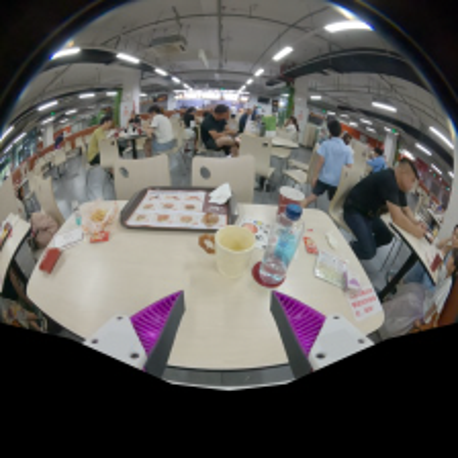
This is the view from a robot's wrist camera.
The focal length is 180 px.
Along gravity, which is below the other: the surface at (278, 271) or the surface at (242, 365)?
The surface at (242, 365)
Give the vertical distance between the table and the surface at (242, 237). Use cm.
8.2cm
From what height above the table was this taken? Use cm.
36.8cm
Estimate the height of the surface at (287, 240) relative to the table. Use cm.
15.5cm
